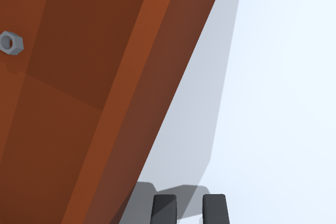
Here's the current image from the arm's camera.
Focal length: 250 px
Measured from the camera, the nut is 0.123 metres away.
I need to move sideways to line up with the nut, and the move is 0.085 metres left.
